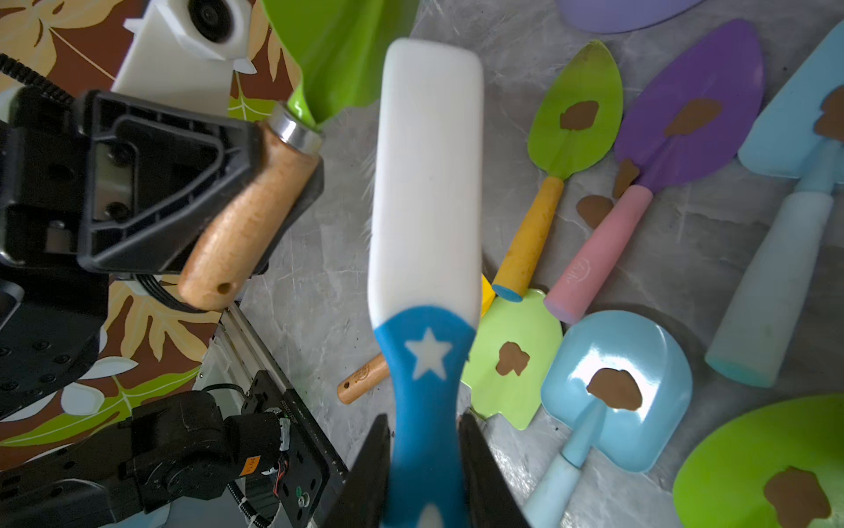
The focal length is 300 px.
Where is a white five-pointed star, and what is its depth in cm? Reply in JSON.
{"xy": [429, 349], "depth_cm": 8.0}
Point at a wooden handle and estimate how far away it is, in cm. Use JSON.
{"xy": [233, 243], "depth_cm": 11.3}
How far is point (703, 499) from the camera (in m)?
0.161
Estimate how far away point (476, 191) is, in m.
0.095
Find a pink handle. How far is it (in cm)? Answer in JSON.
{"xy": [572, 294], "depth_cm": 19.7}
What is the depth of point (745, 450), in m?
0.154
